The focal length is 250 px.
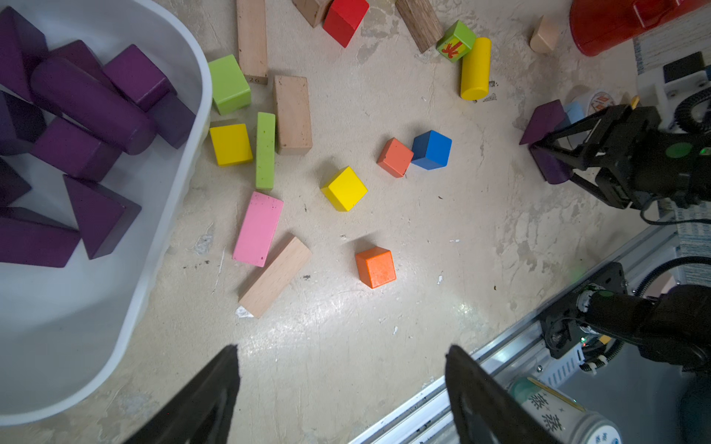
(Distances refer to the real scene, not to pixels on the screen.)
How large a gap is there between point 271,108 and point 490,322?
36.2cm

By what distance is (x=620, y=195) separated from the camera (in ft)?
0.900

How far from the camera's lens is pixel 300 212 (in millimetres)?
248

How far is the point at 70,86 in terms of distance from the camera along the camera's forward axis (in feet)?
0.527

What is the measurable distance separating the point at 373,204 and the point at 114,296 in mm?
242

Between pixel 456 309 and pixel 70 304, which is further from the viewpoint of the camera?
pixel 456 309

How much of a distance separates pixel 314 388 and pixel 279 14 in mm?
350

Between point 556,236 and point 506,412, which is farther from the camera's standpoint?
point 556,236

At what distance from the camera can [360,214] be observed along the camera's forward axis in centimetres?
26.9

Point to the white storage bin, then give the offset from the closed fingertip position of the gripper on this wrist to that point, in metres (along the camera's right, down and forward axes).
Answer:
(57,326), offset (-0.220, 0.030, 0.096)

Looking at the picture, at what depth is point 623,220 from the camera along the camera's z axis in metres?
0.417

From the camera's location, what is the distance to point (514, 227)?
340mm

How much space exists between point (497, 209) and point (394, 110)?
18.8 cm

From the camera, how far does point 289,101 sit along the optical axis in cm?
21.4

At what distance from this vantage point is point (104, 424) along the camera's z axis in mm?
204

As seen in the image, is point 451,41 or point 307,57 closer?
point 307,57

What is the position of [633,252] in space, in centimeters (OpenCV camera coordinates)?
(49.7, 5.9, 42.4)

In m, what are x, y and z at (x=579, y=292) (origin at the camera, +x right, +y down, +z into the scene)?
(0.354, 0.108, 0.370)

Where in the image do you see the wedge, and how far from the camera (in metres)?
(543, 121), 0.324 metres
